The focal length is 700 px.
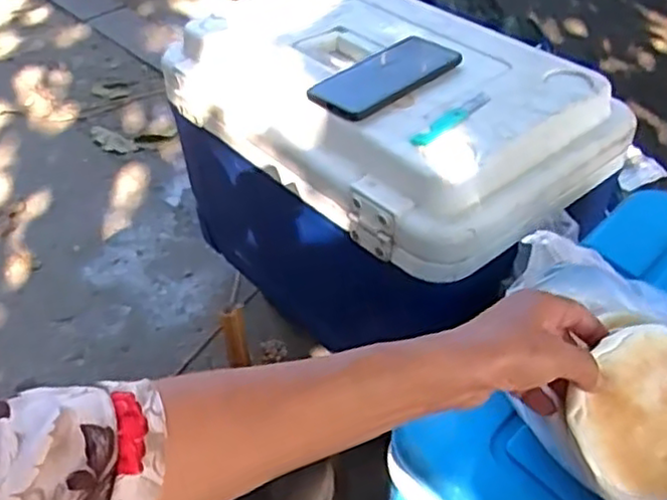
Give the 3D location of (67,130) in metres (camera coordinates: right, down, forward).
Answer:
(-0.587, -0.264, 1.547)

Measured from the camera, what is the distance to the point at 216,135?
0.79 meters

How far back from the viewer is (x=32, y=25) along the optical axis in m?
1.86

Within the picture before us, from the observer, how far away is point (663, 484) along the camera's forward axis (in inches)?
16.67

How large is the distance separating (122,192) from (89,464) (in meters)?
1.16

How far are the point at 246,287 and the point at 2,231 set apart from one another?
495 mm

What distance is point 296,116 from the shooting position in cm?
68.9

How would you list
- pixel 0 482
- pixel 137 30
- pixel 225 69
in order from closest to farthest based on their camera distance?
pixel 0 482 < pixel 225 69 < pixel 137 30

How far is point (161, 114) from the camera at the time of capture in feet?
5.13

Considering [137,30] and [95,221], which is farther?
[137,30]

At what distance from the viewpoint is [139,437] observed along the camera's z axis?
1.045ft

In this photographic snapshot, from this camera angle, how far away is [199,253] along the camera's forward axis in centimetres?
127.6

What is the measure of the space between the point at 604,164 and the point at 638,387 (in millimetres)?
318

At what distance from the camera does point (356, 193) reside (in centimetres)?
62.7

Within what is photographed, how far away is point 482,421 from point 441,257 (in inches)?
6.39

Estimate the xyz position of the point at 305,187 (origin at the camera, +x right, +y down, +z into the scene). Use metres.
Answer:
(-0.028, -0.062, 0.692)

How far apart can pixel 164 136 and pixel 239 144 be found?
810 mm

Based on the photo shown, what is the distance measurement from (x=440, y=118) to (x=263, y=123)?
18.1cm

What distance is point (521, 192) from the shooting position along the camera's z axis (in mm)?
621

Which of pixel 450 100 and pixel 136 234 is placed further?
pixel 136 234

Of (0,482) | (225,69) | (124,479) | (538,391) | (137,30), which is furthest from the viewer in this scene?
(137,30)

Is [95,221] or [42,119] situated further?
[42,119]

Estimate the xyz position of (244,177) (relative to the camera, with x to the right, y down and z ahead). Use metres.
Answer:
(-0.100, -0.082, 0.794)
